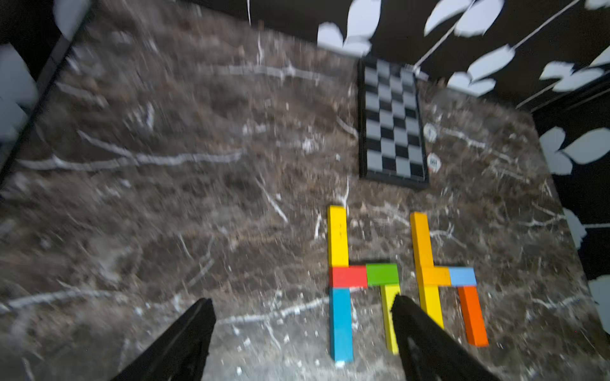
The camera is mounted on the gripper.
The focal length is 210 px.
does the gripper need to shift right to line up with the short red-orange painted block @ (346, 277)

Yes

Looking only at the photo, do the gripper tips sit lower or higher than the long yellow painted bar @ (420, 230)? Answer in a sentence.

In the photo, the gripper tips appear lower than the long yellow painted bar @ (420, 230).

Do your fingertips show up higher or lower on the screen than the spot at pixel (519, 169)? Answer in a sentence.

In the shot, the fingertips appear lower than the spot at pixel (519, 169).

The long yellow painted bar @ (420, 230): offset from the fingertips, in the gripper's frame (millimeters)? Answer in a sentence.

In the end effector's own frame, reaching the long yellow painted bar @ (420, 230) takes a move of 224 millimeters to the right, 163 millimeters down and 257 millimeters forward.

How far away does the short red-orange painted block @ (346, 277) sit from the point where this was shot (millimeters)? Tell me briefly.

Approximately 336 millimeters.

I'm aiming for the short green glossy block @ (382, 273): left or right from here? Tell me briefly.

right

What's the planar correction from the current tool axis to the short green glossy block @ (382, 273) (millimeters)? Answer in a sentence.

Aligning the claw with the short green glossy block @ (382, 273) in the gripper's frame takes 136 millimeters to the right and 194 millimeters down.

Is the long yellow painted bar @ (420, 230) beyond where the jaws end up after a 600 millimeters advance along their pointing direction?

No

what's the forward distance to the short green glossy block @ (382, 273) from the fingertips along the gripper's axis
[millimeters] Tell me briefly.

192 millimeters or so.

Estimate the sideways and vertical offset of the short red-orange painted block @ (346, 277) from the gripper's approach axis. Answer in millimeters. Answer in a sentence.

Move 73 millimeters to the right and 184 millimeters down.

